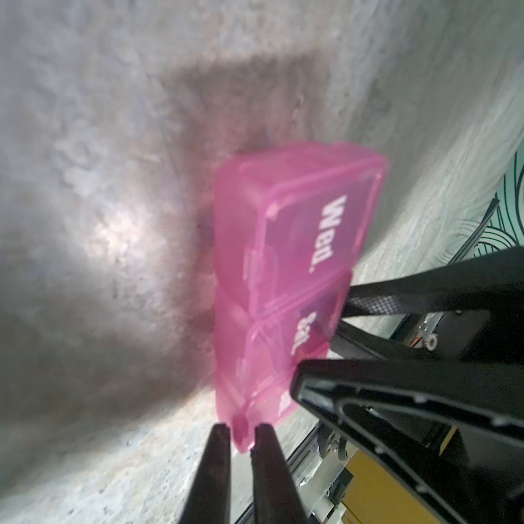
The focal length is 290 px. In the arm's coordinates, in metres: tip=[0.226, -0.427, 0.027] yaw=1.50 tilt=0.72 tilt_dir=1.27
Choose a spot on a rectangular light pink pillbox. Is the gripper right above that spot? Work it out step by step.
Rectangular light pink pillbox: at (297, 254)
Spot straight below the gripper: (219, 409)
Offset right in the picture ≈ 0.016 m
Offset up in the picture ≈ 0.059 m
Picture right, in the arm's axes = (cos(yaw), sin(yaw)) = (cos(1.50), sin(1.50)) = (0.071, 0.997)
Picture up, in the arm's axes = (-sin(yaw), cos(yaw)) = (-0.997, 0.071)
Move = offset right × picture right + offset up × picture up = 0.016 × (0.071, 0.997) + 0.059 × (-0.997, 0.071) = (-0.058, 0.020) m
New position = tip + move = (0.226, -0.427) + (-0.058, 0.020) = (0.168, -0.407) m
Distance to move = √((-0.058)² + 0.020²) = 0.061 m
Lined up (within 0.02 m)? 0.061 ≥ 0.02, so no
